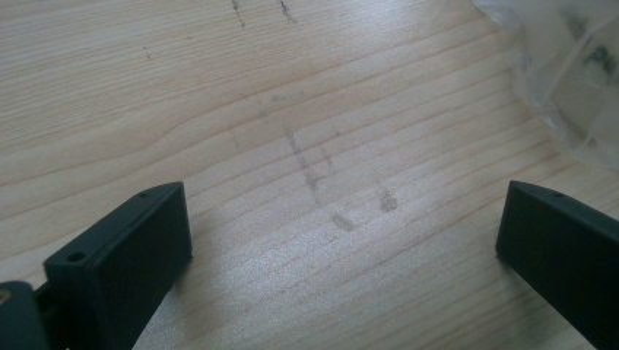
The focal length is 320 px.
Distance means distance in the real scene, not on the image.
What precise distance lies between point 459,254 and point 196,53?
0.143 meters

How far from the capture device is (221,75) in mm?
144

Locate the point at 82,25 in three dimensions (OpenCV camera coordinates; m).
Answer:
(-0.113, -0.075, 0.156)

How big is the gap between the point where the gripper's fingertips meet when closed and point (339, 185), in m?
0.011

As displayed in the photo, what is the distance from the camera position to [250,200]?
12.1 cm

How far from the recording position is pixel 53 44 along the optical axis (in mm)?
150

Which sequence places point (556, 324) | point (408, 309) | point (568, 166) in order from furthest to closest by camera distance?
point (568, 166)
point (408, 309)
point (556, 324)

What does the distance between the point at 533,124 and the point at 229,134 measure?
0.130m

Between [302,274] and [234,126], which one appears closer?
[302,274]

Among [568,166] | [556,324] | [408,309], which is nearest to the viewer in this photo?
[556,324]

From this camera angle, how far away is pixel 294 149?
0.426 ft

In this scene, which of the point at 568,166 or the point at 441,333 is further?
the point at 568,166

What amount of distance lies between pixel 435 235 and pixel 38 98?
6.93 inches

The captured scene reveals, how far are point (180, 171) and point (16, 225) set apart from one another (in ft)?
0.198

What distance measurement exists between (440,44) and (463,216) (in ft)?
0.281

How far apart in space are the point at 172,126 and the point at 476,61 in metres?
0.141

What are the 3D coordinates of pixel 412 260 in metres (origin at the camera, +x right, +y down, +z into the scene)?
(0.037, 0.030, 0.113)

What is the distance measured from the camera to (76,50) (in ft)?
0.491

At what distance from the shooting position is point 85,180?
122 mm

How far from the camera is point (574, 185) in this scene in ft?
0.408

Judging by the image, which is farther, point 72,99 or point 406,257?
point 72,99

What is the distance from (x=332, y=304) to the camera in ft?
0.349

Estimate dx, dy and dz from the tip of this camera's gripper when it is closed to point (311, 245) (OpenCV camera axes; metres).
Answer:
(-0.009, 0.018, 0.001)

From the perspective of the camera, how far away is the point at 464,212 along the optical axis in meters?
0.120

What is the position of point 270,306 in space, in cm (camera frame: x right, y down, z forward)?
(-1.3, 4.4, 10.6)

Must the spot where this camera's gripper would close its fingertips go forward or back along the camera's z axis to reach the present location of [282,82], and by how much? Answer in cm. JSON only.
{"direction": "forward", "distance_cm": 2.8}

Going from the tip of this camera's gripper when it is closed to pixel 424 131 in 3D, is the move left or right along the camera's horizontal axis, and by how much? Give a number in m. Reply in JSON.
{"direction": "right", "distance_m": 0.038}
